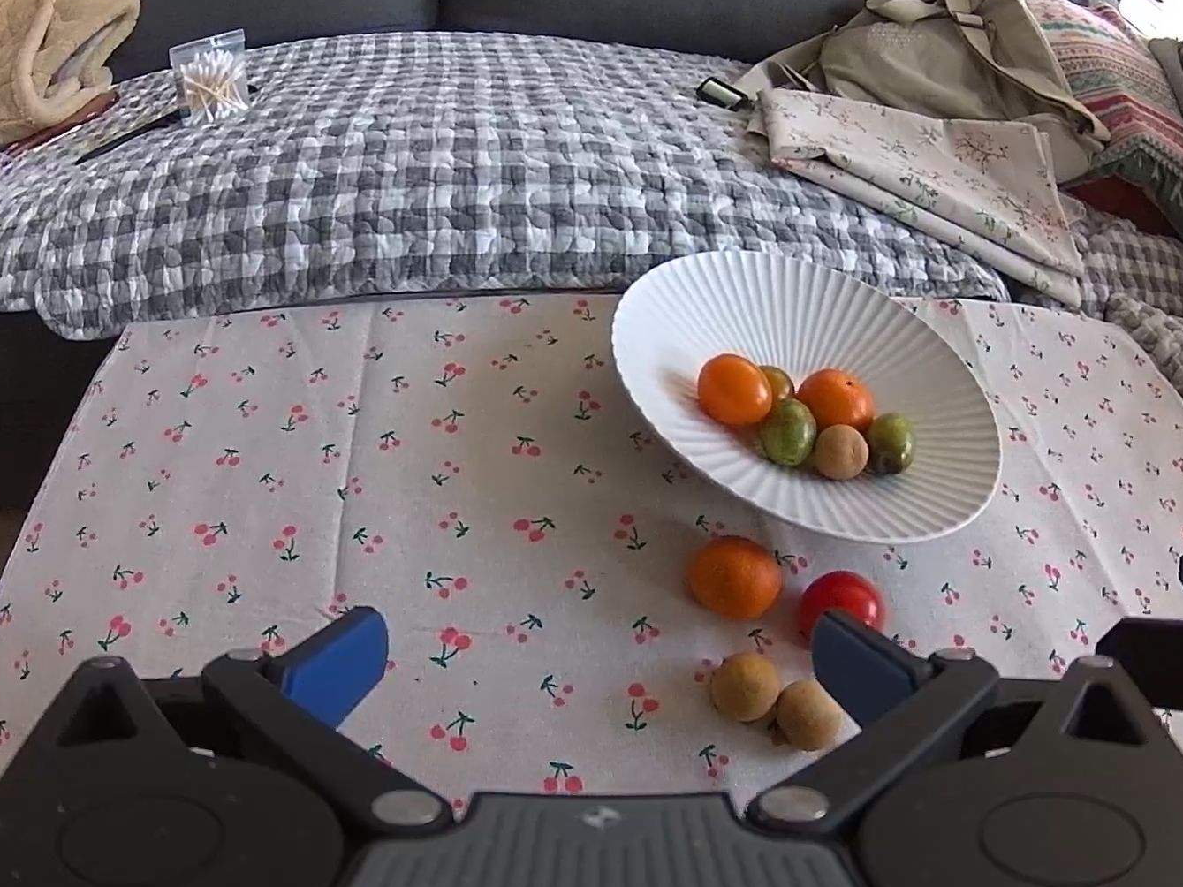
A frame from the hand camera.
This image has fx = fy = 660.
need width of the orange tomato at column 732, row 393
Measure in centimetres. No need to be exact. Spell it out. Four centimetres
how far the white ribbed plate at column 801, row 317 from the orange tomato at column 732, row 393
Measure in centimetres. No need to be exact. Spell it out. Eleven centimetres
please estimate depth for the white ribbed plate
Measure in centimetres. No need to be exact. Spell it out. Thirty-eight centimetres
